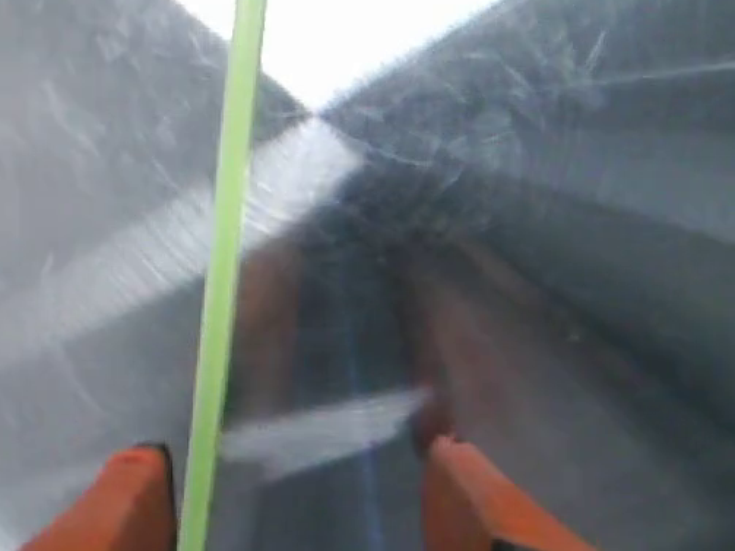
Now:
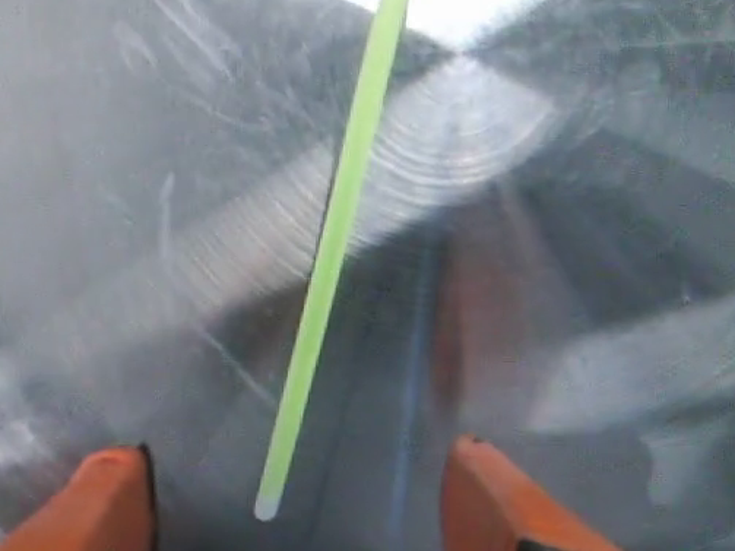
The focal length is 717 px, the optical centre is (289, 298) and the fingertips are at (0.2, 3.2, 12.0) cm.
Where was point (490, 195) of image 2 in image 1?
[363, 249]
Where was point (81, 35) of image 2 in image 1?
out of view
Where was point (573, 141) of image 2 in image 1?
[435, 191]
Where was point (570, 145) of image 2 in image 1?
[432, 195]
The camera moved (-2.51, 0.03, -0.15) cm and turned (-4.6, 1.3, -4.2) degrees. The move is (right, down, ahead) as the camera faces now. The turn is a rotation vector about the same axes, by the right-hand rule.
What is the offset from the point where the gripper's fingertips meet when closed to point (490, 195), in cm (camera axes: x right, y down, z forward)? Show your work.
Same point in image 1: (363, 249)
Lens distortion: small
Without the rotation = (363, 249) rotated by (4.6, -1.3, 4.2) degrees = (353, 196)
Shift in x = 353 − 490 = -137 px
Pixels from centre = 353 − 289 = 64 px
Depth = (focal length × move right − pixels from centre × move ahead) / shift = (717 × (-2.51) − 64 × (-0.15)) / (-137) = (-1799.67 − (-9.6)) / (-137) = -1790.07 / (-137) = 13.1 cm
Right of the camera = (x − centre x) × depth / focal length = (490 − 289) × 13.1 / 717 = 3.7 cm
Down from the camera = (y − centre y) × depth / focal length = (195 − 298) × 13.1 / 717 = -1.9 cm
Offset = (right, down, depth) − fingertips = (3.7, -1.9, 13.1) − (0.2, 3.2, 12.0) = (3.5, -5.1, 1.1) cm
Between the fingers? no
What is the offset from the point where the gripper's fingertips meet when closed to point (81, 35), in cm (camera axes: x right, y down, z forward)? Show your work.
Same point in image 1: out of view, so can't triangulate
Estimated depth ≈ 13.2 cm
Right of the camera = (x − centre x) × depth / focal length = (81 − 289) × 13.2 / 717 = -3.8 cm
Down from the camera = (y − centre y) × depth / focal length = (35 − 298) × 13.2 / 717 = -4.8 cm
Offset = (right, down, depth) − fingertips = (-3.8, -4.8, 13.2) − (0.2, 3.2, 12.0) = (-4.0, -8.0, 1.2) cm
Between the fingers? no
